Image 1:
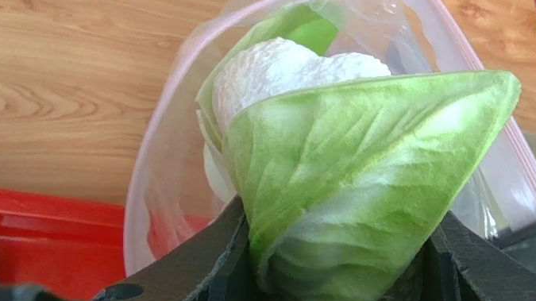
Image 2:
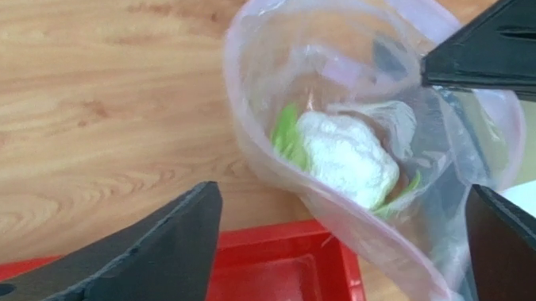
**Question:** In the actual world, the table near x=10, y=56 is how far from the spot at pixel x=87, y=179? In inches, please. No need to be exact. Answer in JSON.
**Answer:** {"answer_in": 6}

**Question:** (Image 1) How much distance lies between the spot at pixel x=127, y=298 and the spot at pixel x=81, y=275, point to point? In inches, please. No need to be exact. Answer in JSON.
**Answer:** {"answer_in": 13}

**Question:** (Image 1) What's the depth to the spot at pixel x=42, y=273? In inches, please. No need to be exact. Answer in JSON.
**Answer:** {"answer_in": 15}

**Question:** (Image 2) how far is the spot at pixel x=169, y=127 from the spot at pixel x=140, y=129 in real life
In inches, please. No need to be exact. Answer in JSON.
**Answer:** {"answer_in": 1}

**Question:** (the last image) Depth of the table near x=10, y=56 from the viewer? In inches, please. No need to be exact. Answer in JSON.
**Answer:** {"answer_in": 21}

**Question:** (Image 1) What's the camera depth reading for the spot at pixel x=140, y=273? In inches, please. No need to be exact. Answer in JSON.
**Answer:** {"answer_in": 4}

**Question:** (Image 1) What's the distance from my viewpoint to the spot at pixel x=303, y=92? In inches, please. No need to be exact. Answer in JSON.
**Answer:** {"answer_in": 4}

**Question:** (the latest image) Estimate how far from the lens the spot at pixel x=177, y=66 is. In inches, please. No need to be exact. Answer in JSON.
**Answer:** {"answer_in": 22}

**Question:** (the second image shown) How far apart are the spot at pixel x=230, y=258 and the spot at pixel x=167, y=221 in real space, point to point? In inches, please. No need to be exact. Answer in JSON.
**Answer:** {"answer_in": 14}

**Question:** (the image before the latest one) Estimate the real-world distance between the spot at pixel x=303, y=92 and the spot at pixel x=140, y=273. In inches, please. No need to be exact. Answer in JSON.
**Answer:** {"answer_in": 2}

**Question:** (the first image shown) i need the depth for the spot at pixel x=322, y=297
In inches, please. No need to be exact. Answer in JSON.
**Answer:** {"answer_in": 4}

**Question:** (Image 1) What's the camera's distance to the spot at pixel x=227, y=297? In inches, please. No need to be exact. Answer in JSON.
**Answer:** {"answer_in": 3}

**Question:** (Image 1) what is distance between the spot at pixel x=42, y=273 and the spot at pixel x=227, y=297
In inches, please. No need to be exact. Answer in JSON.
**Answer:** {"answer_in": 13}

